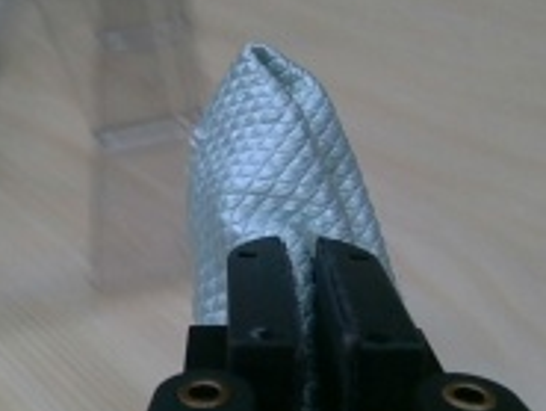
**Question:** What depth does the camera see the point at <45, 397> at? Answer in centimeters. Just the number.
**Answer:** 17.6

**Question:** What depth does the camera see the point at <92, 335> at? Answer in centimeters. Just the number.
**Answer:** 19.0

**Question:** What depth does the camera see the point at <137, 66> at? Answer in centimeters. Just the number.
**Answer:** 29.1

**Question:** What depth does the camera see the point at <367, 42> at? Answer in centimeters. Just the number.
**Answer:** 28.8

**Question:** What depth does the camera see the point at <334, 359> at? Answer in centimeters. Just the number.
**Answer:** 8.1

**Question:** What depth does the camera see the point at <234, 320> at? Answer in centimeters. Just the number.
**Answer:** 7.9

